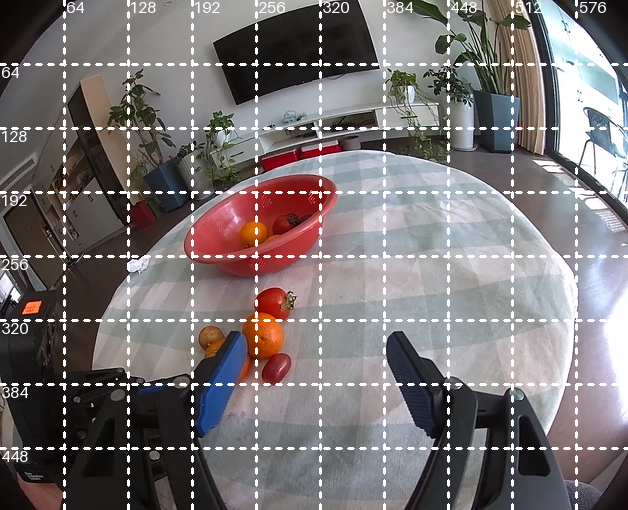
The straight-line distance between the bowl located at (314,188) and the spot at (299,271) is 0.12 meters.
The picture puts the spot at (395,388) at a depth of 0.14 meters.
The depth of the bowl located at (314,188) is 0.31 meters.
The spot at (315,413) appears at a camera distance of 0.15 meters.
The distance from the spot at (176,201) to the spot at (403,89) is 2.39 meters.
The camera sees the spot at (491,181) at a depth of 1.15 meters.
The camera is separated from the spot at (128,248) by 2.06 meters.
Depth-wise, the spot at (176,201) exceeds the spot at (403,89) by 0.91 meters.
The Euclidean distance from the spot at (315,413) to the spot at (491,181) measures 1.66 meters.
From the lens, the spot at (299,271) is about 0.26 meters away.
